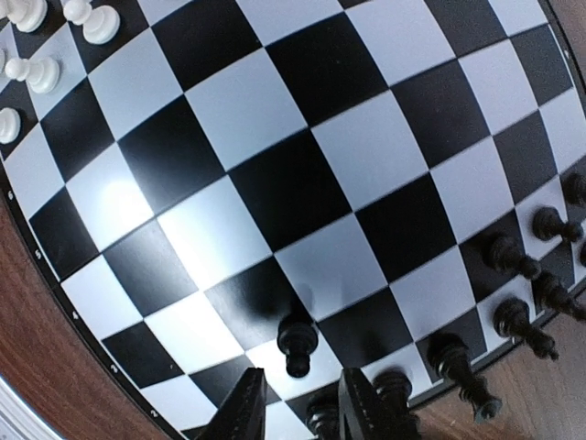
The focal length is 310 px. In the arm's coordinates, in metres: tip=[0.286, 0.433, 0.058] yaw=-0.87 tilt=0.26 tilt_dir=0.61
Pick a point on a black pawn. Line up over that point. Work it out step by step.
Black pawn: at (295, 344)
Going straight down, the gripper lands at: (302, 379)
Gap right in the picture ≈ -0.003 m
Gap up in the picture ≈ 0.008 m
Picture right, in the arm's axes = (cos(yaw), sin(yaw)) = (cos(-0.87), sin(-0.87)) = (0.645, -0.764)
Picture up, in the arm's axes = (-sin(yaw), cos(yaw)) = (0.764, 0.645)
Move = gap right · picture right + gap up · picture up = -0.003 · (0.645, -0.764) + 0.008 · (0.764, 0.645) = (0.004, 0.007) m
Target = tip + move = (0.286, 0.433) + (0.004, 0.007) = (0.290, 0.440) m
Length of the move = √(0.004² + 0.007²) = 0.008 m
Lined up already (within 0.02 m)? 0.008 < 0.02, so yes
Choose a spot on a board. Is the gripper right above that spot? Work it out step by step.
Board: at (276, 183)
Going straight down, the gripper lands at: (302, 379)
Gap right in the picture ≈ -0.008 m
Gap up in the picture ≈ 0.064 m
Picture right, in the arm's axes = (cos(yaw), sin(yaw)) = (cos(-0.87), sin(-0.87)) = (0.645, -0.764)
Picture up, in the arm's axes = (-sin(yaw), cos(yaw)) = (0.764, 0.645)
Move = gap right · picture right + gap up · picture up = -0.008 · (0.645, -0.764) + 0.064 · (0.764, 0.645) = (0.044, 0.047) m
Target = tip + move = (0.286, 0.433) + (0.044, 0.047) = (0.330, 0.480) m
Length of the move = √(0.044² + 0.047²) = 0.064 m
Lined up (within 0.02 m)? 0.064 ≥ 0.02, so no
